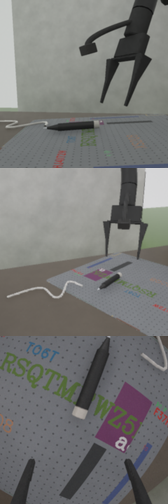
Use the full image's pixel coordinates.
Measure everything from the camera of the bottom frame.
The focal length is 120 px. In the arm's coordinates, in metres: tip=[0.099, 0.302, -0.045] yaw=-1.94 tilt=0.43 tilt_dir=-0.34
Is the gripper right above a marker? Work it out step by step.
Marker: at (92, 380)
Spot straight below the gripper: (78, 445)
Error right in the image ≈ 0.014 m
Error up in the image ≈ 0.093 m
Image right, in the arm's axes = (cos(yaw), sin(yaw)) = (cos(-1.94), sin(-1.94)) = (-0.361, -0.933)
Image up, in the arm's axes = (-sin(yaw), cos(yaw)) = (0.933, -0.361)
Move = error right × image right + error up × image up = 0.014 × (-0.361, -0.933) + 0.093 × (0.933, -0.361) = (0.082, -0.047) m
New position = tip + move = (0.099, 0.302) + (0.082, -0.047) = (0.181, 0.255) m
Length of the move = √(0.082² + (-0.047)²) = 0.095 m
Lined up (within 0.02 m)? 0.095 ≥ 0.02, so no
